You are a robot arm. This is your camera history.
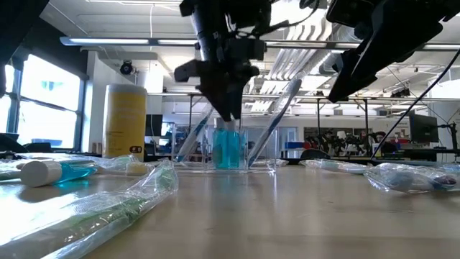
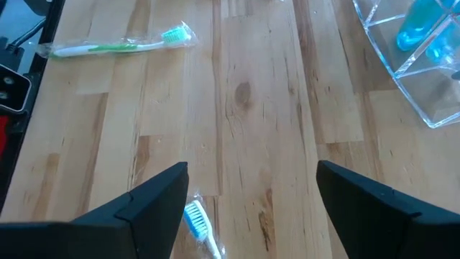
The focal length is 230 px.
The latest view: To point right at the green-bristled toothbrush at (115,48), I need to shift 0.16 m left and 0.05 m up.
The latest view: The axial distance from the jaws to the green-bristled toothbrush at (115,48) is 0.20 m.
